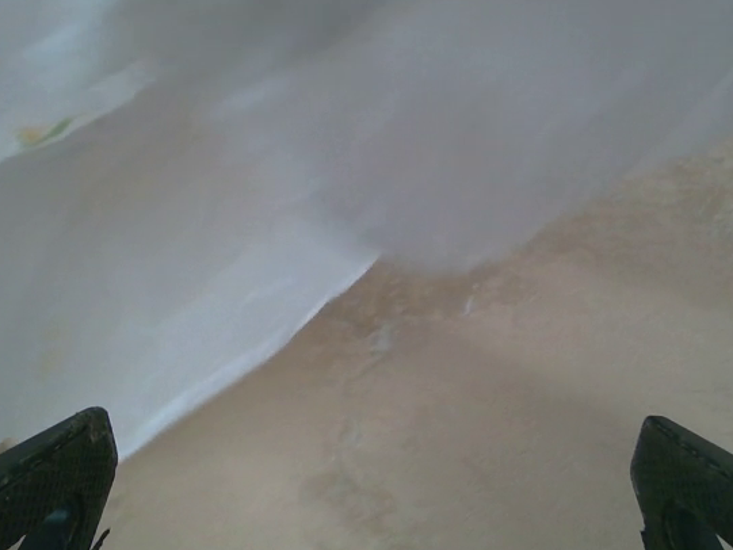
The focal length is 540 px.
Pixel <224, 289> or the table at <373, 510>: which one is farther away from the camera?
pixel <224, 289>
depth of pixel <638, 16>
34.8 cm
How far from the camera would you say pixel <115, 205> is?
31.4 cm
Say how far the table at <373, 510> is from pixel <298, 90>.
25.5 cm
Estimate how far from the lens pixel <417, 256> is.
27.0 cm
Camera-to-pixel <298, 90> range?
34.3 cm
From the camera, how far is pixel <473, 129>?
30.5 cm
